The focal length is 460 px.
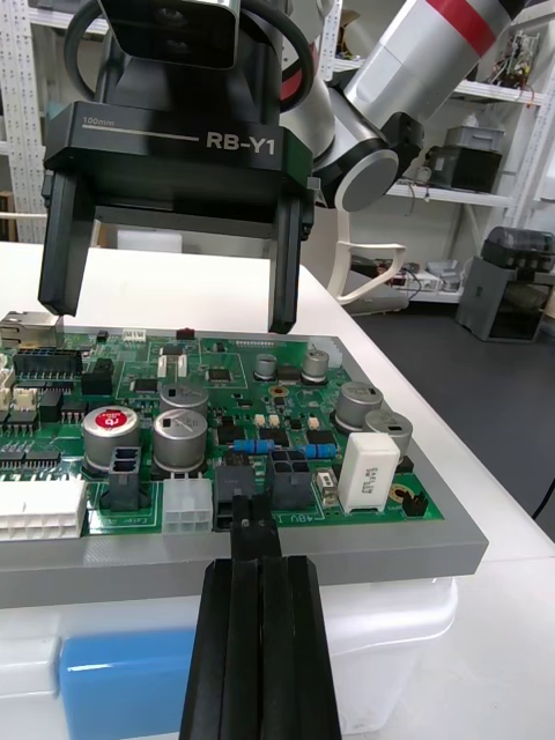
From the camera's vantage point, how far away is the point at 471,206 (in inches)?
131.40

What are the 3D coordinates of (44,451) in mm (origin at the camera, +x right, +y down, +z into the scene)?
(-79, 29, 156)

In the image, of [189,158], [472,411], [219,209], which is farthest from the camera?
[472,411]

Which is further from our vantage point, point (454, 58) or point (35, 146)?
point (35, 146)

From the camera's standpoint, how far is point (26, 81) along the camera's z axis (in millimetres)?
2246

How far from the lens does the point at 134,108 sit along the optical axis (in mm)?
189

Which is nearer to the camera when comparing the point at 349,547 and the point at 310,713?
the point at 310,713

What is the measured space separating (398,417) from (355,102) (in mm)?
390

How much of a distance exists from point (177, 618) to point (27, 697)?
0.055 metres

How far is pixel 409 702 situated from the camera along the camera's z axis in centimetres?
24.4

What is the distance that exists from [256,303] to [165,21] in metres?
0.643

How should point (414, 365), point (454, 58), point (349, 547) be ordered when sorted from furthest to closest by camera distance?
1. point (414, 365)
2. point (454, 58)
3. point (349, 547)

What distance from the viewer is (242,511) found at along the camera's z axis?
0.405 feet

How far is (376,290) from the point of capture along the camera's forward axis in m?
1.911

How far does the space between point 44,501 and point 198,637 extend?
0.213 feet

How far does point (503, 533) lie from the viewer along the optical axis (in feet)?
1.208

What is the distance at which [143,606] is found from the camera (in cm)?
14.8

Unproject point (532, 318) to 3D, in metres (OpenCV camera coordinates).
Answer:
(1.768, -0.339, 3.078)

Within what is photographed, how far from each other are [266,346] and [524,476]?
6.183ft

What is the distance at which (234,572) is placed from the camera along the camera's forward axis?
97 millimetres

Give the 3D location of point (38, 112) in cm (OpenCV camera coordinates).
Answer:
(-121.3, -132.2, 231.8)

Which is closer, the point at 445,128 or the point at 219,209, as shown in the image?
the point at 219,209

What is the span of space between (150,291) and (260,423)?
0.659 meters
